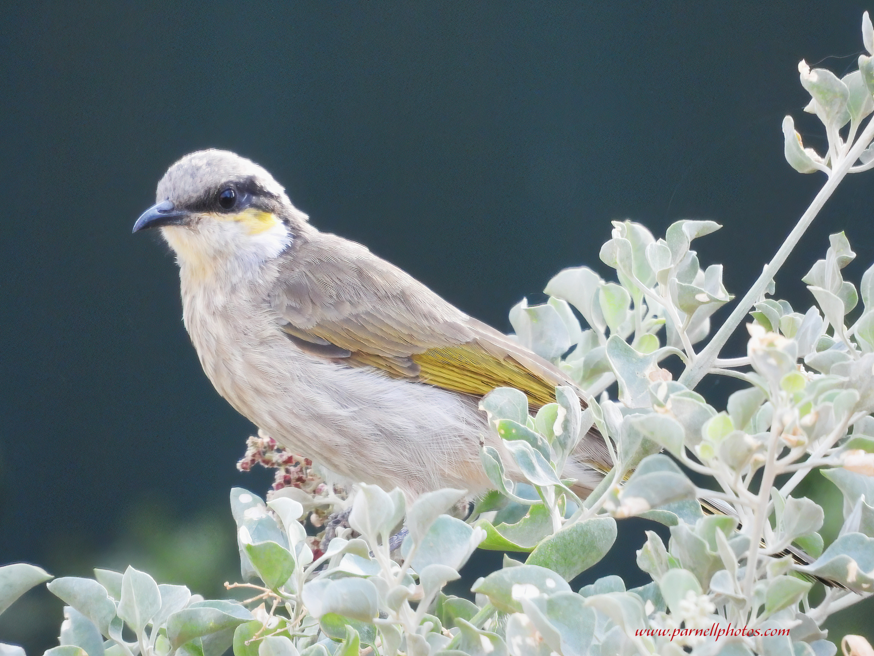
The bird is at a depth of 34 cm.
